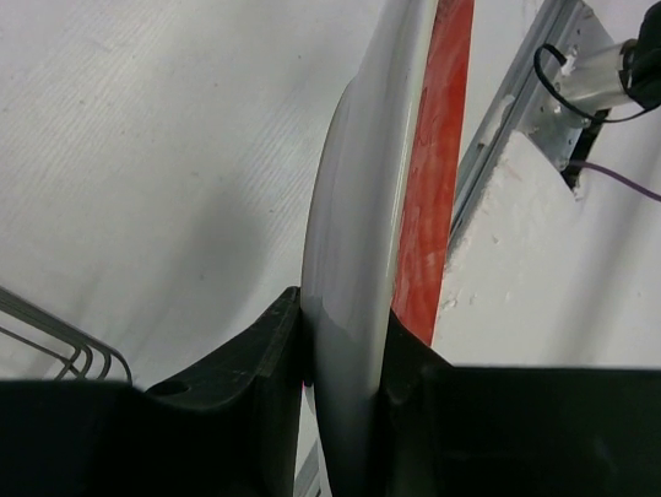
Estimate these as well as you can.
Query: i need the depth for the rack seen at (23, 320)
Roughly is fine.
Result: 32 centimetres.
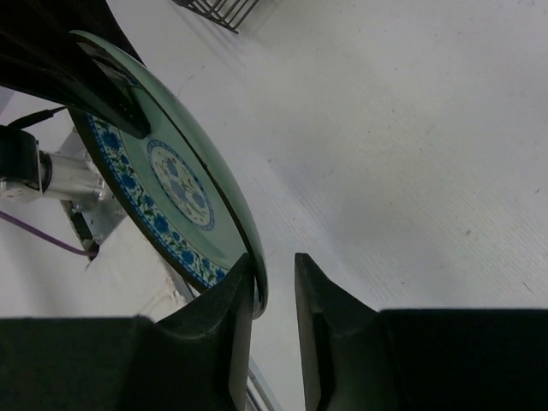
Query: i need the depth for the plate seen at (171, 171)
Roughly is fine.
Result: 17 centimetres.
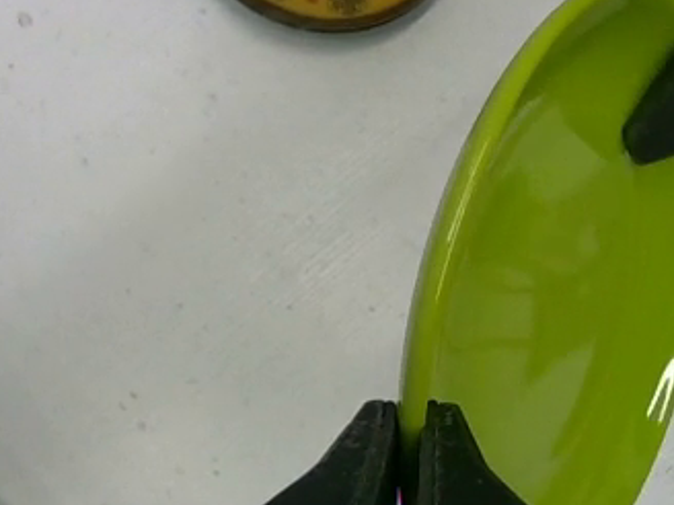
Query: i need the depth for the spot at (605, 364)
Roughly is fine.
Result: 21 centimetres.
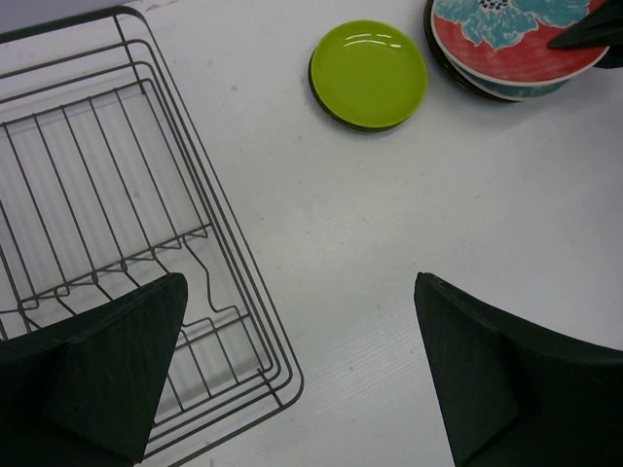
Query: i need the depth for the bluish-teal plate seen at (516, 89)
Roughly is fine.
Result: 47 centimetres.
